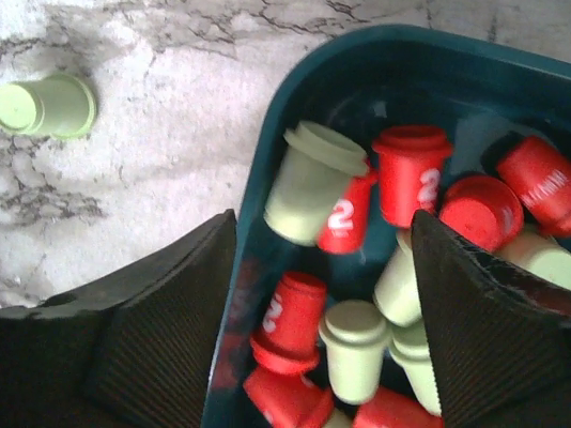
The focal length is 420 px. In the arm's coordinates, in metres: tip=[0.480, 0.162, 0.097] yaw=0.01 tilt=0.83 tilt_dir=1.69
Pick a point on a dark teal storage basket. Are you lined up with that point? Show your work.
Dark teal storage basket: pixel (375, 79)
Where the gripper would land, going straight down: (320, 216)
Offset right in the image ≈ 0.022 m
Offset up in the image ≈ 0.061 m
Image right, in the arm's axes = (cos(yaw), sin(yaw)) = (cos(0.01), sin(0.01)) = (1.000, 0.010)
Image up, in the arm's axes = (-sin(yaw), cos(yaw)) = (-0.010, 1.000)
Move = offset right × image right + offset up × image up = 0.022 × (1.000, 0.010) + 0.061 × (-0.010, 1.000) = (0.021, 0.061) m
New position = tip + move = (0.480, 0.162) + (0.021, 0.061) = (0.501, 0.223) m
Distance to move = √(0.021² + 0.061²) = 0.065 m
Lined up (within 0.02 m)? 0.065 ≥ 0.02, so no
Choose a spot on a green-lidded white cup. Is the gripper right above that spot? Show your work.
Green-lidded white cup: pixel (55, 106)
Where the gripper would land, going straight down: (320, 216)
Offset right in the image ≈ -0.140 m
Offset up in the image ≈ 0.048 m
Image right, in the arm's axes = (cos(yaw), sin(yaw)) = (cos(0.01), sin(0.01)) = (1.000, 0.010)
Image up, in the arm's axes = (-sin(yaw), cos(yaw)) = (-0.010, 1.000)
Move = offset right × image right + offset up × image up = -0.140 × (1.000, 0.010) + 0.048 × (-0.010, 1.000) = (-0.140, 0.047) m
New position = tip + move = (0.480, 0.162) + (-0.140, 0.047) = (0.340, 0.209) m
Distance to move = √((-0.140)² + 0.047²) = 0.148 m
Lined up (within 0.02 m)? 0.148 ≥ 0.02, so no
